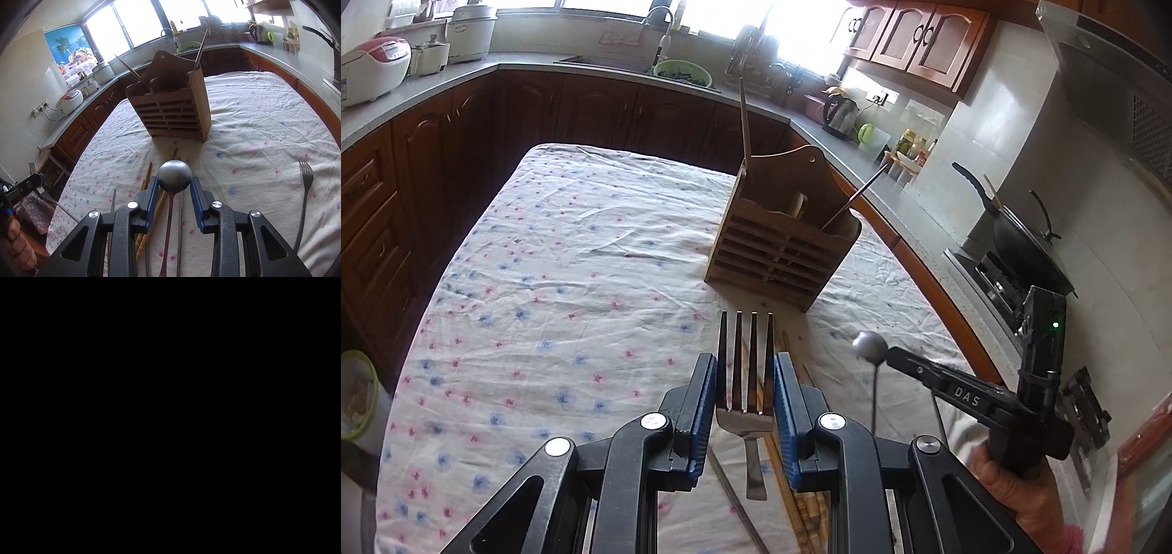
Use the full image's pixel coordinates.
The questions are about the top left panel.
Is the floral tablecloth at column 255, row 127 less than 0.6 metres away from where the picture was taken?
yes
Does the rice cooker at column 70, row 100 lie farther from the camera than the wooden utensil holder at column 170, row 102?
yes
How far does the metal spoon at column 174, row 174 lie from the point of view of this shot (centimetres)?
11.6 centimetres
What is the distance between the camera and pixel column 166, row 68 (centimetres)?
23.3 centimetres
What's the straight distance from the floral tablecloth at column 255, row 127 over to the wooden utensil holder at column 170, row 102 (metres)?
0.184 metres
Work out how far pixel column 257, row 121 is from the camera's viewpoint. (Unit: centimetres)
24.6 centimetres
